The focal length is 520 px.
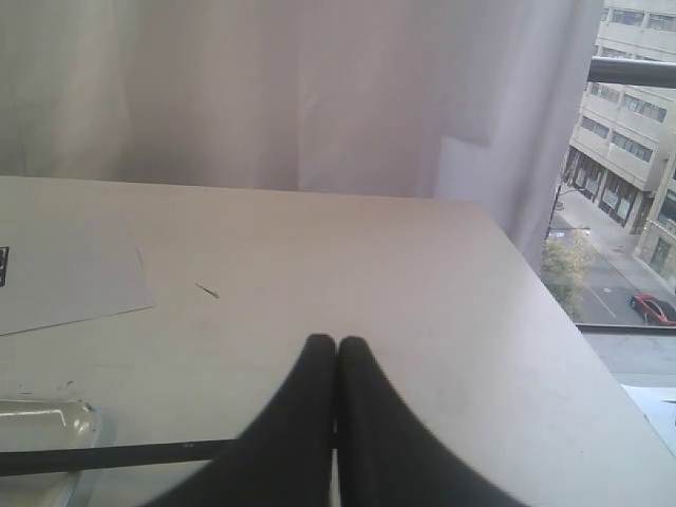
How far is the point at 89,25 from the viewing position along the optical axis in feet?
2.093

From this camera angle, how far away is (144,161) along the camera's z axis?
2.353 ft

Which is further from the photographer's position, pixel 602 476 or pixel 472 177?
pixel 472 177

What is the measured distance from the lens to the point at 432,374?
0.398 meters

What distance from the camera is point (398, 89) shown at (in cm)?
68.7

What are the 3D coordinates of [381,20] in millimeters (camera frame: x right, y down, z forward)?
(56, -260, 646)

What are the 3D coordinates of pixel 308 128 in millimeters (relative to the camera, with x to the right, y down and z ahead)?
(-38, -139, 705)

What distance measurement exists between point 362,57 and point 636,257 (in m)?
1.797

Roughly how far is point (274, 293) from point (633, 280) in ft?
5.962

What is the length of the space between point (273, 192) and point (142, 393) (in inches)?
14.59

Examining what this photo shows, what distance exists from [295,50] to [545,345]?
452 mm

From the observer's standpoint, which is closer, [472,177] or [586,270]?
[472,177]

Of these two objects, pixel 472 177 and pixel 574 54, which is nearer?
pixel 574 54

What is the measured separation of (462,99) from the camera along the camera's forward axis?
700 mm

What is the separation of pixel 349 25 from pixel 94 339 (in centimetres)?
46.0

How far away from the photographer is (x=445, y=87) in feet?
2.266

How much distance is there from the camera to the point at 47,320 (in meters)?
0.437

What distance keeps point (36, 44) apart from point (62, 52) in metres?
0.032

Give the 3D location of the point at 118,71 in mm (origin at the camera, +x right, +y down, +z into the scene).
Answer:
(-275, -202, 663)

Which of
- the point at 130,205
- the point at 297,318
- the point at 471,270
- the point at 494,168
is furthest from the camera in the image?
the point at 494,168

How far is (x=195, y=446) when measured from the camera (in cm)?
32.4

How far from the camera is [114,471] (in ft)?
1.022

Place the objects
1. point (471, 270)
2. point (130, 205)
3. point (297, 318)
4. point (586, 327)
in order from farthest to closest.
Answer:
point (586, 327) → point (130, 205) → point (471, 270) → point (297, 318)
